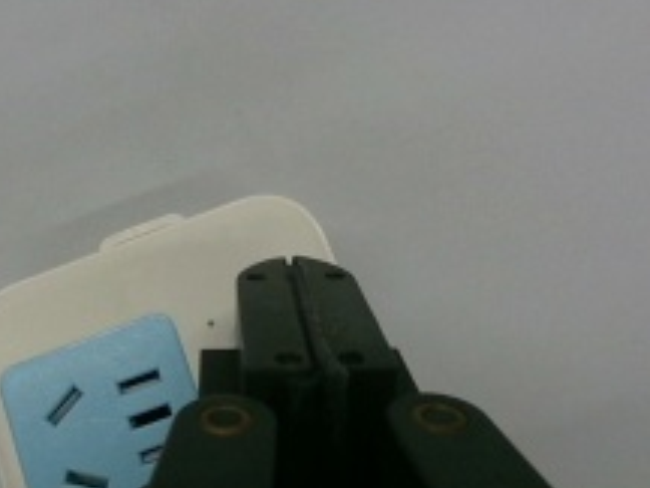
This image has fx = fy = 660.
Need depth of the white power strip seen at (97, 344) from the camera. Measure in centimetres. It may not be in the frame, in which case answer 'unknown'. 11.4 cm
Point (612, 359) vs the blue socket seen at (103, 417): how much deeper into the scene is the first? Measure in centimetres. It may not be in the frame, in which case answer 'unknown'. 3.7 cm
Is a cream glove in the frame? no
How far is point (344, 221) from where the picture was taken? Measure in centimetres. 15.1 cm
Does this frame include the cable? no
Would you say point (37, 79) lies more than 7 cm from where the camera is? yes
